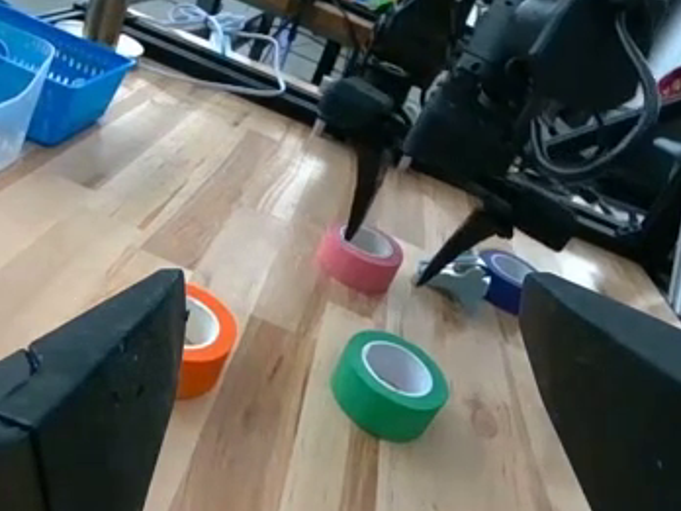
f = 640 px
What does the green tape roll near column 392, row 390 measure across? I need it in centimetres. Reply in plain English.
Just about 5.7 centimetres.
